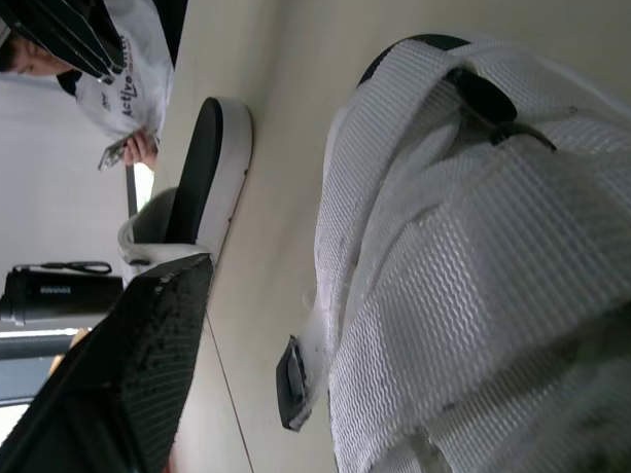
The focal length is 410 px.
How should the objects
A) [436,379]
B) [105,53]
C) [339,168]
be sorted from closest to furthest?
1. [436,379]
2. [339,168]
3. [105,53]

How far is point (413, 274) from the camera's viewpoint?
65 millimetres

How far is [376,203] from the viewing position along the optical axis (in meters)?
0.081

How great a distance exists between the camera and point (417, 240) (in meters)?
0.064

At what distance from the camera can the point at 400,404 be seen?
6.3cm

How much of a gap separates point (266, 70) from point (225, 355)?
0.721 feet

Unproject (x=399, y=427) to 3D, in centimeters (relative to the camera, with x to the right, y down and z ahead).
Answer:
(1.3, 3.0, 6.3)

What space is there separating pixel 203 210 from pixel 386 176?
258 mm

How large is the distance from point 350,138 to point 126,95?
1110 mm

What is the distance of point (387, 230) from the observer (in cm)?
7.2

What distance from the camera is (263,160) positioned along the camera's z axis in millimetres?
287

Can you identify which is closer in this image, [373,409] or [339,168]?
[373,409]

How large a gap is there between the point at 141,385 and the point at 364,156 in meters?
0.060

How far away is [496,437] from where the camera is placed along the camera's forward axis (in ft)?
0.189

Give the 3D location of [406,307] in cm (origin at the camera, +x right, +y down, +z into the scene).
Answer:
(1.4, 1.1, 6.5)

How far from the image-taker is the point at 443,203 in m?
0.061

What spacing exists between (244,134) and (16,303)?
13.61 inches

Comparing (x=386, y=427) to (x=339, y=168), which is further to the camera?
(x=339, y=168)

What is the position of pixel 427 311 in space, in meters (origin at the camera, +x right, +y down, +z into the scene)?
(0.017, 0.011, 0.062)

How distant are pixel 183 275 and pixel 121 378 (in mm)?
27

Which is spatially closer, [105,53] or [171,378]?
[171,378]

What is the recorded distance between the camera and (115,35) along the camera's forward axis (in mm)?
146

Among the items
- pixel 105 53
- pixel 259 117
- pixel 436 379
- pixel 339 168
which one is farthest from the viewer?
pixel 259 117
